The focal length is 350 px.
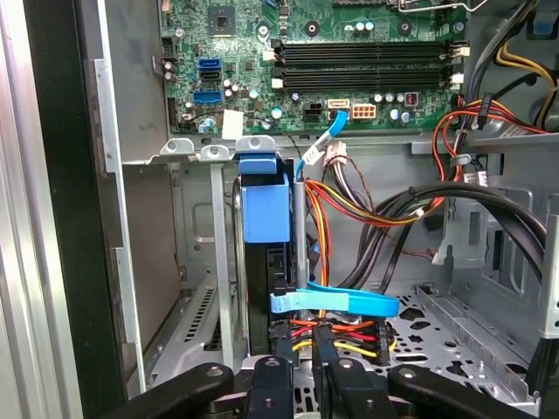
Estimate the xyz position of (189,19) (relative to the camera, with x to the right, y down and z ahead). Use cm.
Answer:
(-7.1, -15.4, 27.1)

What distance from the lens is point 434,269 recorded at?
0.324m

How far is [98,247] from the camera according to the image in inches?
5.55

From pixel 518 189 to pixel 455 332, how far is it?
0.108 meters

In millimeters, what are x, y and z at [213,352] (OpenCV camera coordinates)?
(-39, 82, 204)

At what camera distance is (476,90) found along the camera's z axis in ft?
0.906

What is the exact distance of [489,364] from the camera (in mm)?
208

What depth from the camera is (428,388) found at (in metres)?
0.100

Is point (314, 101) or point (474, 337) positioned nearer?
point (474, 337)

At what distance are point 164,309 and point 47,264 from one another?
152 mm

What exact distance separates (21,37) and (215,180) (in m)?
0.265

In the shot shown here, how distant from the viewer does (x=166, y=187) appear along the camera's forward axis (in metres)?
0.288

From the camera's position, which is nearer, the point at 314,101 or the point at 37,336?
the point at 314,101

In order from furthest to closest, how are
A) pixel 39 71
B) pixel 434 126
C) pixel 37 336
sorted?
pixel 37 336
pixel 434 126
pixel 39 71

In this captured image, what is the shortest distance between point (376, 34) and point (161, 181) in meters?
0.209

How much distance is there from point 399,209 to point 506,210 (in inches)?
2.75

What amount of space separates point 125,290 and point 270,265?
65 mm

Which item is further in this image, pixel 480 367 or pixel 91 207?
pixel 480 367

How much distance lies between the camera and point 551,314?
16.3cm

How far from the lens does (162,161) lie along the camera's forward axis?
16.0 centimetres

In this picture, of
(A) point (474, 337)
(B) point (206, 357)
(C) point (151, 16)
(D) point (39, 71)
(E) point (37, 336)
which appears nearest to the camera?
(D) point (39, 71)

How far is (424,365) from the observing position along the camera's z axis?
8.40 inches

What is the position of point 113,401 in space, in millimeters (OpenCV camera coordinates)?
(-74, 84, 153)
